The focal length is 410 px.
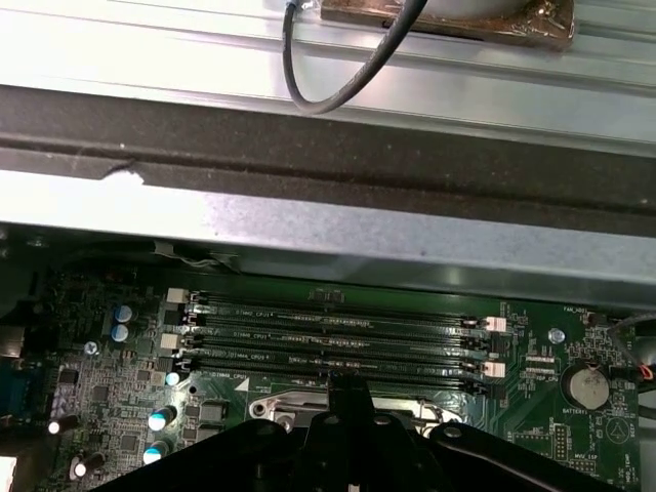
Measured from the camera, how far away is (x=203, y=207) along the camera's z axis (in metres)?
0.06

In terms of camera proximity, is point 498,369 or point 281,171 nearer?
point 281,171

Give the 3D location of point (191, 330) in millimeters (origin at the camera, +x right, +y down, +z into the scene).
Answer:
(-65, 37, 195)

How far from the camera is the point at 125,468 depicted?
0.616 ft

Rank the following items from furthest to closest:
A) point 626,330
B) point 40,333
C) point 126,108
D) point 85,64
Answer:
point 85,64, point 626,330, point 40,333, point 126,108

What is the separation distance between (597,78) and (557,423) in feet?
0.70

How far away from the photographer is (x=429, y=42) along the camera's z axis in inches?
10.03

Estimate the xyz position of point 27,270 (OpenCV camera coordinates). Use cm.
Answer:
(-11.4, 0.6, 15.4)

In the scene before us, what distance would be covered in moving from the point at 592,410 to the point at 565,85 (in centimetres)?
19.4

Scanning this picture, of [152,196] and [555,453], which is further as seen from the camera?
[555,453]

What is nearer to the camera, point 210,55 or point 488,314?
point 488,314

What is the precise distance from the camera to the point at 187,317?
0.20 m

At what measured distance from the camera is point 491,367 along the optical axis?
0.626ft

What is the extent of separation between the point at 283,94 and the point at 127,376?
178mm

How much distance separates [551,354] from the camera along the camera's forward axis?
0.21 m

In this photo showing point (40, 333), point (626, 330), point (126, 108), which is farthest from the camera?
point (626, 330)

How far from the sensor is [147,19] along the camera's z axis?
247 millimetres

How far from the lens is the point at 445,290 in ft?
0.66

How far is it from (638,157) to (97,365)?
0.714ft

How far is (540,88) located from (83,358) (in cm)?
30.3

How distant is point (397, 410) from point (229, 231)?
0.552ft

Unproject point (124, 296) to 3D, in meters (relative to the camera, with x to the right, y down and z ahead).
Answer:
(-0.100, 0.021, 0.200)

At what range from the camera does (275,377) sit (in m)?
0.20
